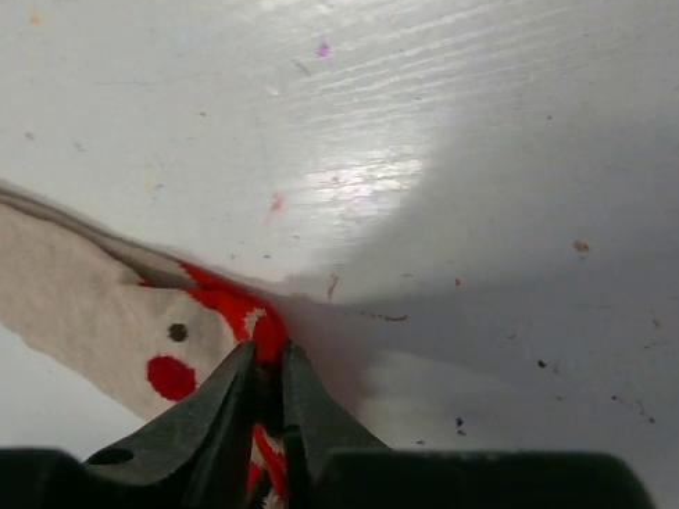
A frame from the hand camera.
* **the red nose seen at [171, 376] horizontal side vs hand:** left
* **remaining gripper advance to the red nose seen at [171, 376]:** 2 cm
